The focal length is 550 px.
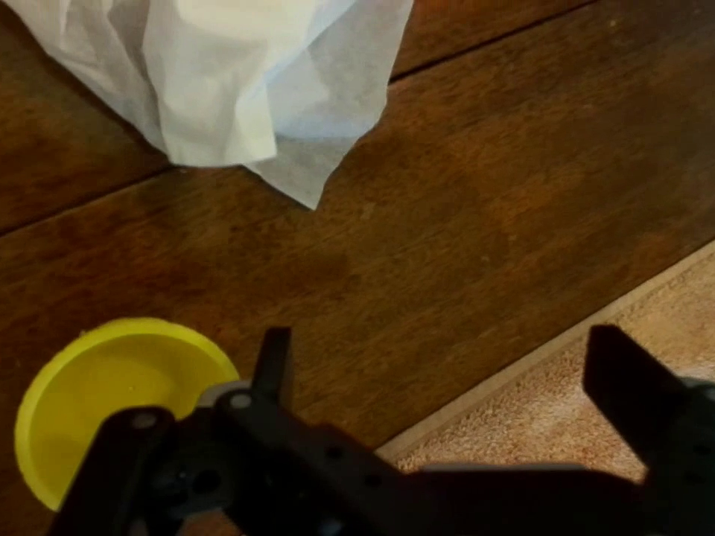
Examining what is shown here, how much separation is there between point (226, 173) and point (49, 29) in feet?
0.216

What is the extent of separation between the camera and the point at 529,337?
265 millimetres

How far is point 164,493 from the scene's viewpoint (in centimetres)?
10.4

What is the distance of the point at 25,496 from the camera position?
6.77 inches

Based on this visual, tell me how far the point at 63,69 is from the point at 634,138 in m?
0.254

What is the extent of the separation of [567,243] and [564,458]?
0.110 m

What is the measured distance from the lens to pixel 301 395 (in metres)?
0.213

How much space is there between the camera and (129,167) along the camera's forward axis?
17.3cm

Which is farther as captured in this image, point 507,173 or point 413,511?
point 507,173

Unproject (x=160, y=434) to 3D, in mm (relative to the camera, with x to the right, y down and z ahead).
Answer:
(-37, 32, 102)

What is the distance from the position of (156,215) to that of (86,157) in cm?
2.7

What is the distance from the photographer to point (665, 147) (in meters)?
0.289

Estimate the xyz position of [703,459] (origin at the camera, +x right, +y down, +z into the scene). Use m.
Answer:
(0.056, 0.031, 0.091)

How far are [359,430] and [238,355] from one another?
0.064m

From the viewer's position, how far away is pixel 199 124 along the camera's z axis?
144mm

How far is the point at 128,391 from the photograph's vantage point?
175 millimetres

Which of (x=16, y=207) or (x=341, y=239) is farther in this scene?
(x=341, y=239)

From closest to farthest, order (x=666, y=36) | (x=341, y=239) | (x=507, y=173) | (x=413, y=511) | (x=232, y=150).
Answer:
(x=413, y=511) < (x=232, y=150) < (x=341, y=239) < (x=507, y=173) < (x=666, y=36)

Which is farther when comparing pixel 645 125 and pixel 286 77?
pixel 645 125

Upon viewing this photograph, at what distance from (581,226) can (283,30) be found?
18.5cm

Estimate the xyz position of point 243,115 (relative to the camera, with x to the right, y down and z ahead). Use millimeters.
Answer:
(-29, -39, 139)

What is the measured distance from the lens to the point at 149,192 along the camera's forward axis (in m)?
0.176

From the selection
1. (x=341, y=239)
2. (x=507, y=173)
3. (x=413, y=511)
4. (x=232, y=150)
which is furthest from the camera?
(x=507, y=173)
